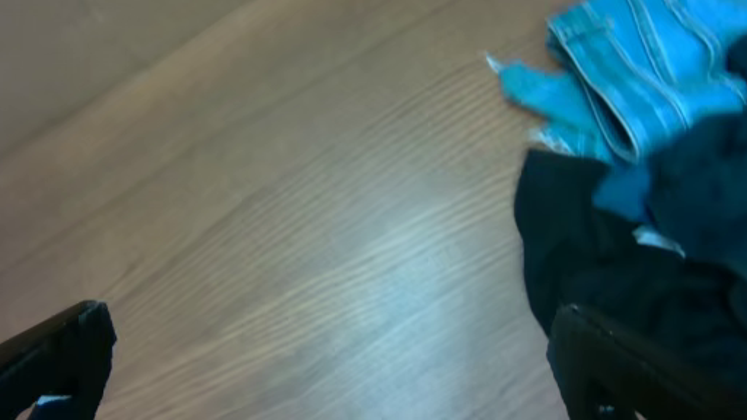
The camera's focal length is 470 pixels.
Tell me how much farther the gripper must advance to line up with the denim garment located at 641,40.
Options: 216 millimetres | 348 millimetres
348 millimetres

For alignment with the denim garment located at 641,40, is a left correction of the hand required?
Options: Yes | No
No

